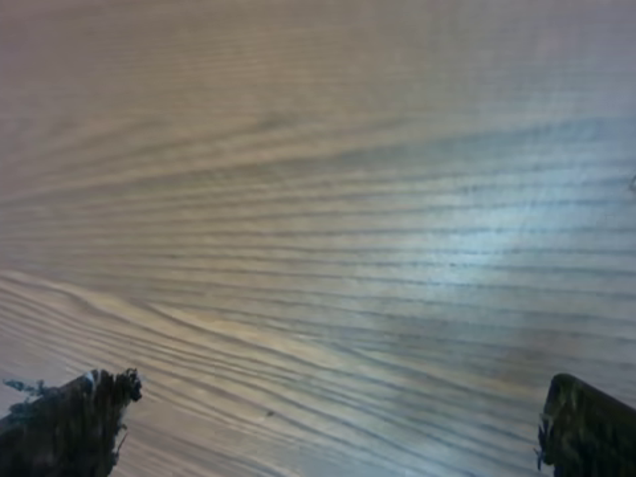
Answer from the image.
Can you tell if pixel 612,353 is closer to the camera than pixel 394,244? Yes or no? Yes
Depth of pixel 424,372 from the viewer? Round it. Around 0.20 m.
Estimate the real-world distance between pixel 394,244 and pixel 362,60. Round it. Around 0.10 m, point to point.
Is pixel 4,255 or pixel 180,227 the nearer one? Pixel 180,227 is closest.
